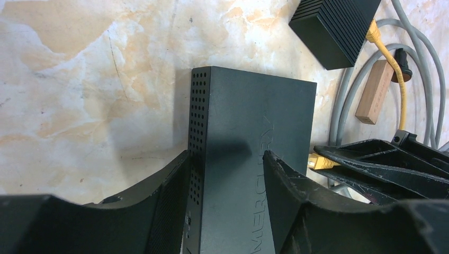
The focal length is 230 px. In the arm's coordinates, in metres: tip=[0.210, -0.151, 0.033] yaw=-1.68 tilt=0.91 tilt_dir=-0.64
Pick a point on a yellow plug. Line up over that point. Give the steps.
Yellow plug: pixel (319, 162)
Going straight down, the gripper lands at: (228, 156)
Gap right in the image ≈ 0.105 m
Gap up in the image ≈ -0.021 m
Image right, in the arm's axes = (cos(yaw), sin(yaw)) = (cos(-1.68), sin(-1.68)) = (-0.109, -0.994)
Image up, in the arm's axes = (-sin(yaw), cos(yaw)) = (0.994, -0.109)
Move = gap right × image right + gap up × image up = 0.105 × (-0.109, -0.994) + (-0.021) × (0.994, -0.109) = (-0.032, -0.102) m
Goal = tip + move = (0.210, -0.151) + (-0.032, -0.102) = (0.178, -0.253) m
Length of the move = √((-0.032)² + (-0.102)²) = 0.107 m
Already lined up (within 0.02 m)? 0.107 ≥ 0.02, so no
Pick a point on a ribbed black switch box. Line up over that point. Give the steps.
Ribbed black switch box: pixel (329, 22)
Going straight down, the gripper lands at: (228, 156)
Gap right in the image ≈ 0.090 m
Gap up in the image ≈ 0.098 m
Image right, in the arm's axes = (cos(yaw), sin(yaw)) = (cos(-1.68), sin(-1.68)) = (-0.109, -0.994)
Image up, in the arm's axes = (-sin(yaw), cos(yaw)) = (0.994, -0.109)
Move = gap right × image right + gap up × image up = 0.090 × (-0.109, -0.994) + 0.098 × (0.994, -0.109) = (0.088, -0.100) m
Goal = tip + move = (0.210, -0.151) + (0.088, -0.100) = (0.298, -0.251) m
Length of the move = √(0.088² + (-0.100)²) = 0.133 m
Already lined up (within 0.02 m)? 0.133 ≥ 0.02, so no
